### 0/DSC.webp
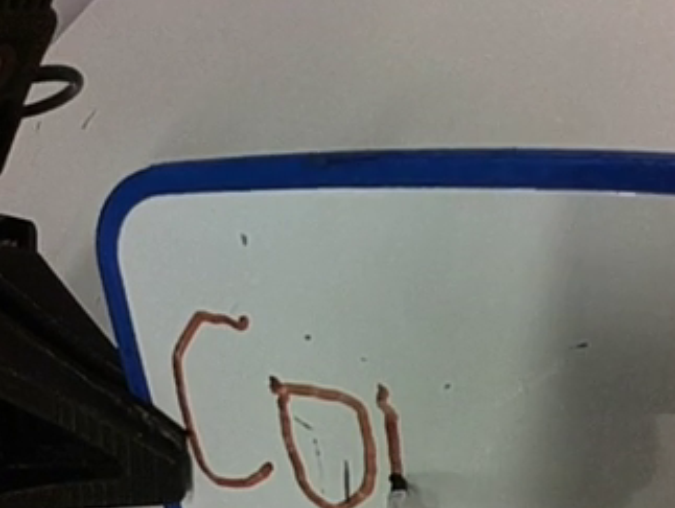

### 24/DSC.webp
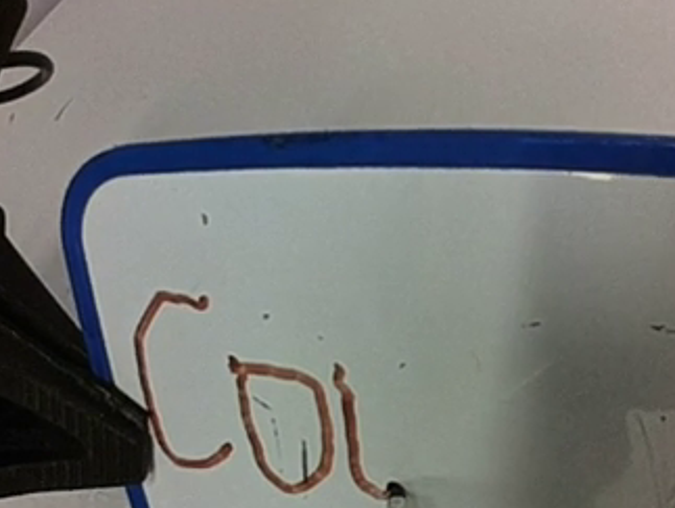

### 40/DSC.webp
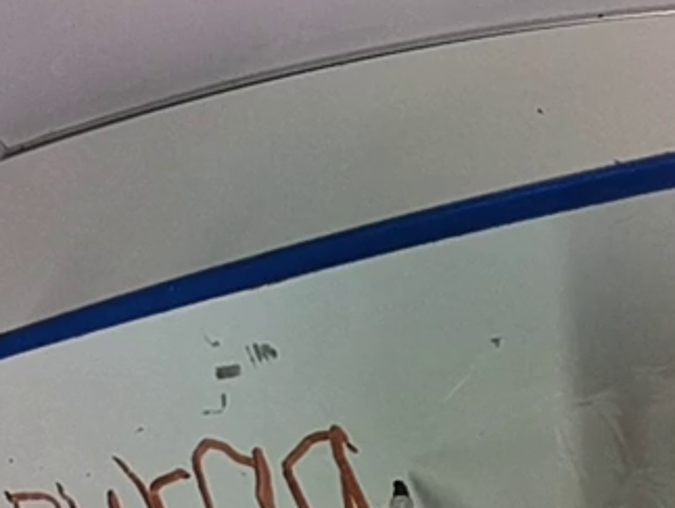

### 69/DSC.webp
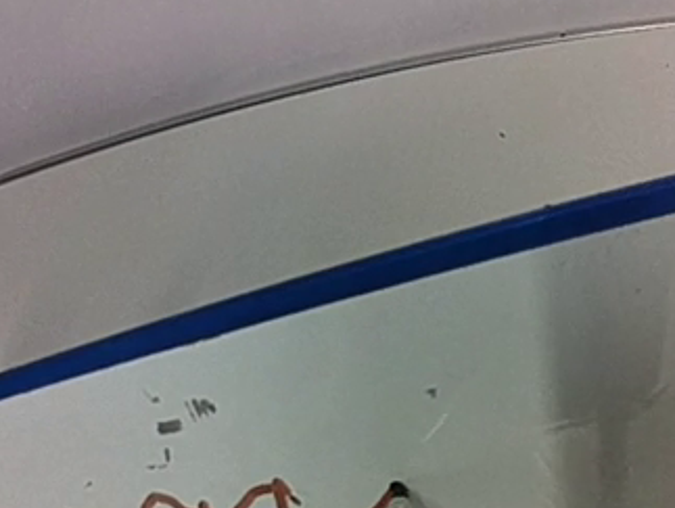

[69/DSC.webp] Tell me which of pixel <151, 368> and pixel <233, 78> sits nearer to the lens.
pixel <151, 368>

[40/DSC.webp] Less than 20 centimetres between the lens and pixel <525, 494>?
yes

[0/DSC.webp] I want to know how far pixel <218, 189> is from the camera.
13.4 centimetres

